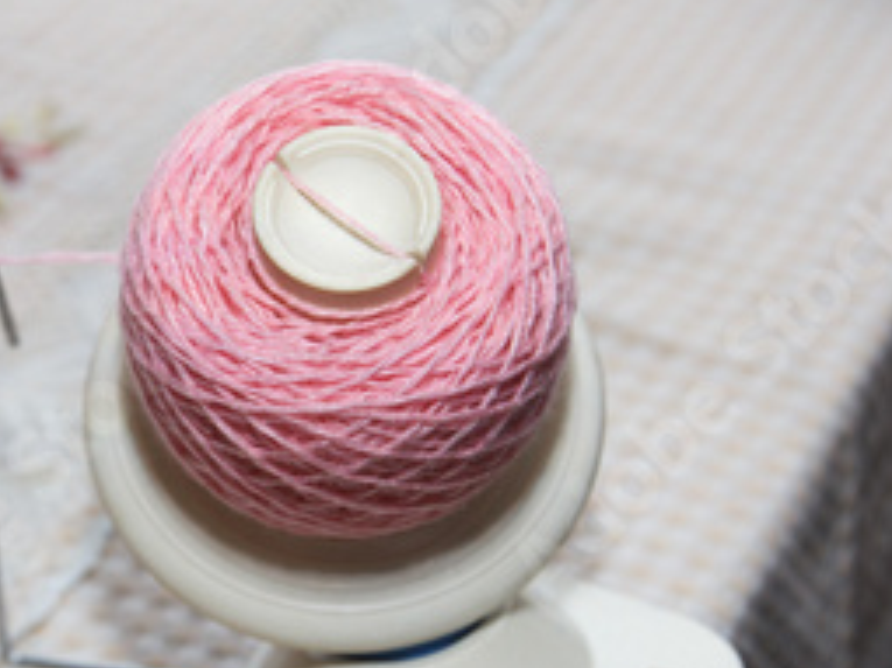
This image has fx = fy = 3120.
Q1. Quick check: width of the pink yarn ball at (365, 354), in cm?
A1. roughly 9.6 centimeters

